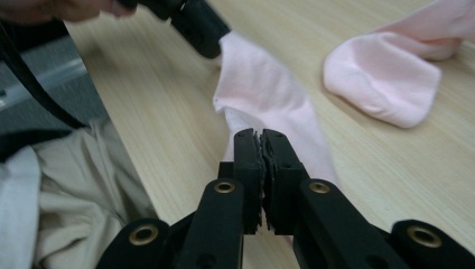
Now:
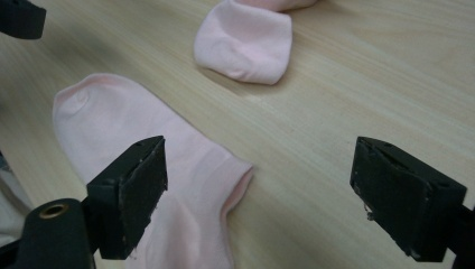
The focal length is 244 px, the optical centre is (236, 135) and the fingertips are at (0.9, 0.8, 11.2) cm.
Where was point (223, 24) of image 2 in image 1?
[358, 56]
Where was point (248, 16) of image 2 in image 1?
[393, 56]
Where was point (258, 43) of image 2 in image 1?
[392, 83]
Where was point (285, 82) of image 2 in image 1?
[414, 128]
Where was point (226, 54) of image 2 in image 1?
[366, 87]
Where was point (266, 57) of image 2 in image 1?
[400, 100]
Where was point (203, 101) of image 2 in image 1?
[328, 125]
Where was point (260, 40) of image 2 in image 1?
[395, 82]
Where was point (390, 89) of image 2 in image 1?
out of view
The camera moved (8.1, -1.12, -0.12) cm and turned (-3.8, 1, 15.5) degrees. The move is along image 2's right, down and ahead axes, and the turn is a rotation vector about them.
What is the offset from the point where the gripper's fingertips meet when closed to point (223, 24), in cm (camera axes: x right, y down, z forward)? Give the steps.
Match in image 1: (358, 56)
Lens distortion: small
Corrected for the turn = (358, 56) rotated by (3.8, -1, -15.5) degrees = (328, 8)
Shift in x = 328 − 223 = 105 px
Pixels from centre = 328 − 236 = 92 px
Depth = (focal length × move right − pixels from centre × move ahead) ÷ shift = (244 × 8.1 − 92 × (-0.12)) ÷ 105 = (1976.4 − (-11.04)) ÷ 105 = 1987.44 ÷ 105 = 18.9 cm
Right of the camera = (x − centre x) × depth ÷ focal length = (223 − 236) × 18.9 ÷ 244 = -1.0 cm
Down from the camera = (y − centre y) × depth ÷ focal length = (24 − 135) × 18.9 ÷ 244 = -8.6 cm
From the fingertips = (right, down, depth) − fingertips = (-1.0, -8.6, 18.9) − (0.9, 0.8, 11.2) = (-1.9, -9.4, 7.7) cm
Between the fingers? no
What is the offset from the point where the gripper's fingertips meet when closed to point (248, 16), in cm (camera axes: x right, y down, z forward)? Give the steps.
Match in image 1: (393, 56)
Lens distortion: small
Corrected for the turn = (393, 56) rotated by (3.8, -1, -15.5) degrees = (362, -1)
Shift in x = 362 − 248 = 114 px
Pixels from centre = 362 − 236 = 126 px
Depth = (focal length × move right − pixels from centre × move ahead) ÷ shift = (244 × 8.1 − 126 × (-0.12)) ÷ 114 = (1976.4 − (-15.12)) ÷ 114 = 1991.52 ÷ 114 = 17.5 cm
Right of the camera = (x − centre x) × depth ÷ focal length = (248 − 236) × 17.5 ÷ 244 = 0.9 cm
Down from the camera = (y − centre y) × depth ÷ focal length = (16 − 135) × 17.5 ÷ 244 = -8.5 cm
From the fingertips = (right, down, depth) − fingertips = (0.9, -8.5, 17.5) − (0.9, 0.8, 11.2) = (0.0, -9.3, 6.3) cm
Between the fingers? no
